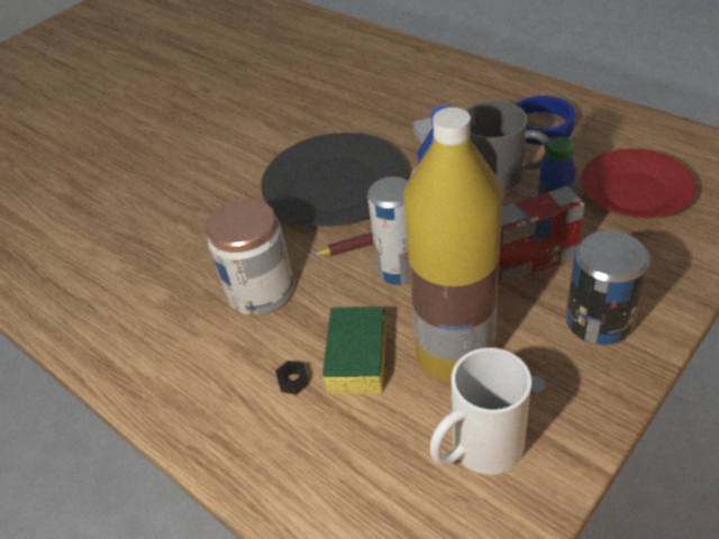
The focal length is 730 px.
- Depth comparison between the plate at [329, 177] and the spot at pixel [305, 444]: which is farther?
- The plate at [329, 177] is deeper.
- Depth comparison between the jar at [249, 256] and the spot at pixel [145, 480]: which is farther?
- The spot at pixel [145, 480] is deeper.
- Depth comparison between the spot at pixel [585, 294] and the spot at pixel [143, 76]: which is farther?
- The spot at pixel [143, 76] is deeper.
- Tell me which of the spot at pixel [515, 445] and the spot at pixel [372, 313] is more distant from the lens.
- It's the spot at pixel [372, 313].
